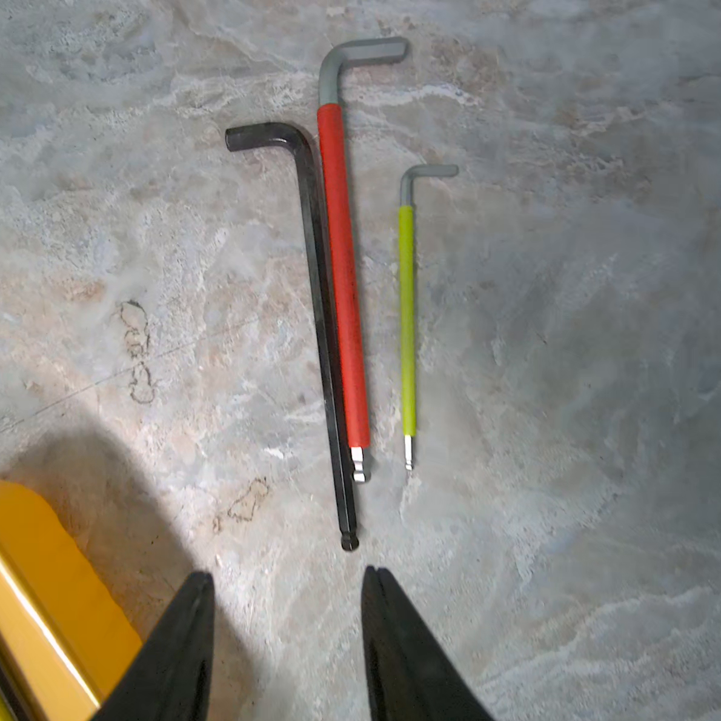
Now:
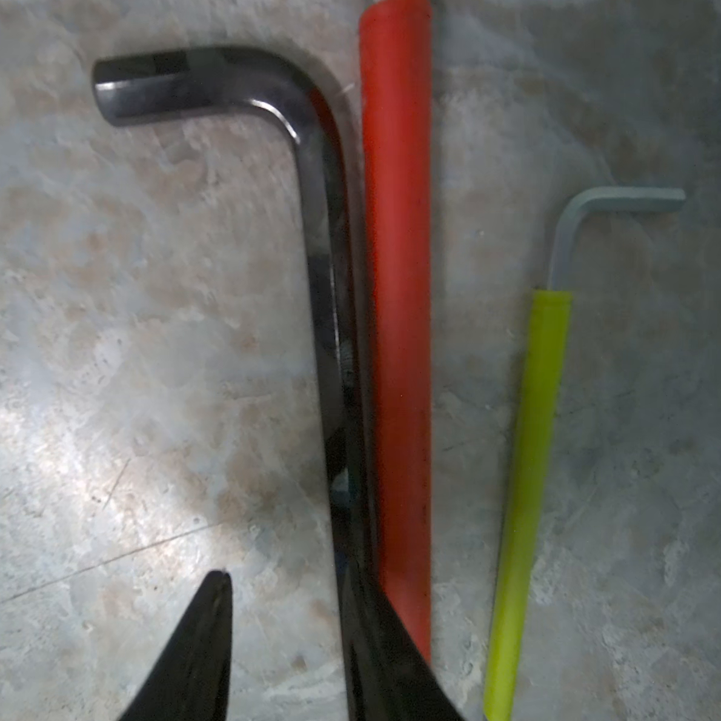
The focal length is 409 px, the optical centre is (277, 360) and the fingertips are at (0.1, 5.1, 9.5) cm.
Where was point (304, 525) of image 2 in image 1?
[302, 320]
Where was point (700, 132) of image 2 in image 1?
[463, 145]
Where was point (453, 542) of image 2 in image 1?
[376, 333]
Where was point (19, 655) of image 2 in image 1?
[167, 384]
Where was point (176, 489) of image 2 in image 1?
[244, 300]
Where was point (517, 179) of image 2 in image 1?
[386, 166]
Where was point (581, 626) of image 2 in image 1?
[453, 387]
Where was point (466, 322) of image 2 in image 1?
[371, 224]
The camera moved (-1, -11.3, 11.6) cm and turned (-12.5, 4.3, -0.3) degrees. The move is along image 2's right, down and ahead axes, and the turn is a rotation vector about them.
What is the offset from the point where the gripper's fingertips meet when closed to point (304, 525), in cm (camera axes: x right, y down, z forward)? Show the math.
Match in image 1: (302, 320)
Lens distortion: small
Corrected for the turn = (302, 320) rotated by (12.5, -4.3, 0.3) degrees = (272, 227)
Disparity in y = 227 − 525 = -298 px
Pixels from centre = 227 − 360 = -133 px
Depth = (focal length × move down − pixels from centre × move ahead) / disparity = (409 × (-11.3) − (-133) × 11.6) / (-298) = (-4621.7 − (-1542.8)) / (-298) = -3078.9 / (-298) = 10.3 cm
Right of the camera ≈ 0.7 cm
Down from the camera ≈ 3.9 cm
Offset = (right, down, depth) − fingertips = (0.7, 3.9, 10.3) − (0.1, 5.1, 9.5) = (0.6, -1.2, 0.8) cm
If I closed now, would that point be between the fingertips? maybe
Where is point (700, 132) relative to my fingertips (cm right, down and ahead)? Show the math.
Match in image 1: (463, 145)
Lens distortion: small
Corrected for the turn = (463, 145) rotated by (12.5, -4.3, 0.3) degrees = (454, 26)
Disparity in x = 454 − 700 = -246 px
Pixels from centre = 454 − 277 = 177 px
Depth = (focal length × move right − pixels from centre × move ahead) / disparity = (409 × (-1) − 177 × 11.6) / (-246) = (-409 − 2053.2) / (-246) = -2462.2 / (-246) = 10.0 cm
Right of the camera ≈ 10.4 cm
Down from the camera ≈ -5.2 cm
Offset = (right, down, depth) − fingertips = (10.4, -5.2, 10.0) − (0.1, 5.1, 9.5) = (10.3, -10.3, 0.5) cm
If I closed now, would that point be between the fingertips? no
